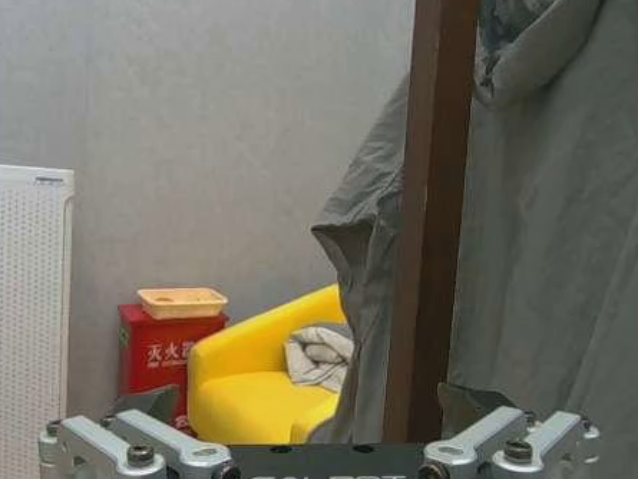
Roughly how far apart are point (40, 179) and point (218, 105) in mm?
788

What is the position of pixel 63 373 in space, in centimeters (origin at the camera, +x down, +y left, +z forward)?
(39.8, 75.7, 160.7)

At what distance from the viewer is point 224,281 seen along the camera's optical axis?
2.190 metres

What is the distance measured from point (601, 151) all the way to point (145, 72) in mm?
1801

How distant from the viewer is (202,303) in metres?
1.955

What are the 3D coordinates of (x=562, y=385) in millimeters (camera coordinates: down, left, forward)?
(111, -185, 435)

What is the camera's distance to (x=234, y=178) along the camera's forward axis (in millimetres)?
2172

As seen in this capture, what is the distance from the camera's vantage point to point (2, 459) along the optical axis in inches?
60.44

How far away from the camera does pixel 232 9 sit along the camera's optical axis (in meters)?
2.104

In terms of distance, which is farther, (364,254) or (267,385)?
(267,385)

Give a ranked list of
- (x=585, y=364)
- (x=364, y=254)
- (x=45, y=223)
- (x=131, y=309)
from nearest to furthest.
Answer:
(x=585, y=364), (x=364, y=254), (x=45, y=223), (x=131, y=309)

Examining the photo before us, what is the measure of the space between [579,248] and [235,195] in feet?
6.016

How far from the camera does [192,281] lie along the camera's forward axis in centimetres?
212.0

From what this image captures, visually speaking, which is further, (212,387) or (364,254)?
(212,387)

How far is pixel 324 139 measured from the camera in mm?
2373

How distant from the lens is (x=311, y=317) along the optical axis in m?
2.059

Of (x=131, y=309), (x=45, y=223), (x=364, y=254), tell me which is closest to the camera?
(x=364, y=254)

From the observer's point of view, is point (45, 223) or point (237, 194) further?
point (237, 194)

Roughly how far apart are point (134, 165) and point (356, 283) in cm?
152.2

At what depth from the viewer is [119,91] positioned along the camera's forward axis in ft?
6.290

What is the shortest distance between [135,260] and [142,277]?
0.069 metres

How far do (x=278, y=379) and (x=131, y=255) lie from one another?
27.08 inches

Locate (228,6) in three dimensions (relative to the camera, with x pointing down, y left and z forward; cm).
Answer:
(-85.7, 33.5, 209.6)
